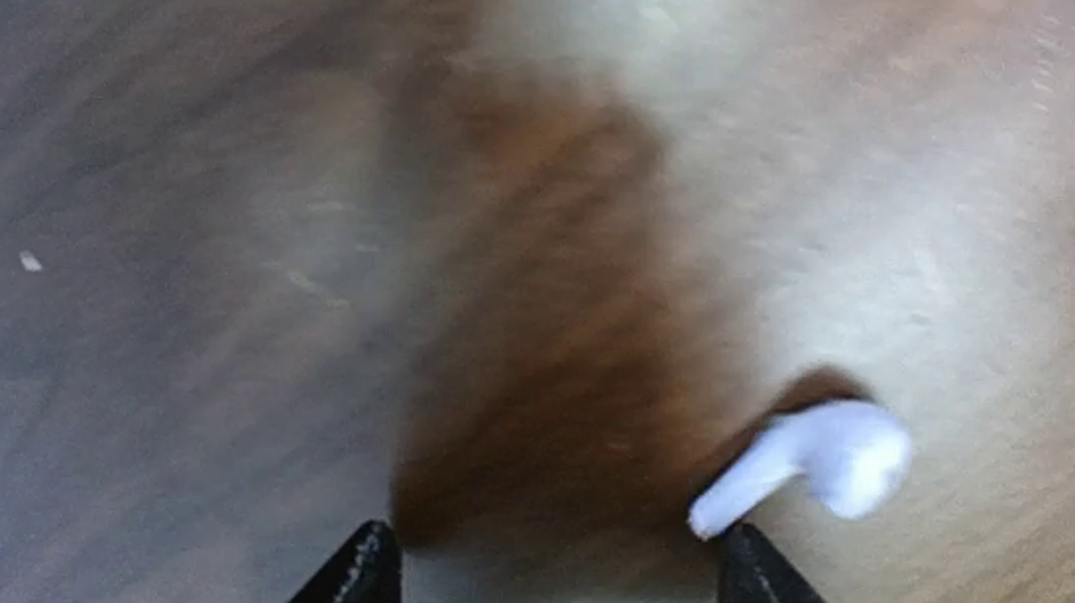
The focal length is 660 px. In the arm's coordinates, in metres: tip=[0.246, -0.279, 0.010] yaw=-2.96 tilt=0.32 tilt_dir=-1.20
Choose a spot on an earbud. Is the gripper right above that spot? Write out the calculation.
Earbud: at (851, 446)
Where the gripper would land: (559, 549)
Gap right in the image ≈ 0.041 m
Gap up in the image ≈ 0.023 m
Image right, in the arm's axes = (cos(yaw), sin(yaw)) = (cos(-2.96), sin(-2.96)) = (-0.984, -0.181)
Image up, in the arm's axes = (-sin(yaw), cos(yaw)) = (0.181, -0.984)
Move = gap right · image right + gap up · image up = 0.041 · (-0.984, -0.181) + 0.023 · (0.181, -0.984) = (-0.036, -0.030) m
Goal = tip + move = (0.246, -0.279) + (-0.036, -0.030) = (0.210, -0.309) m
Length of the move = √((-0.036)² + (-0.030)²) = 0.047 m
Lined up (within 0.02 m)? 0.047 ≥ 0.02, so no
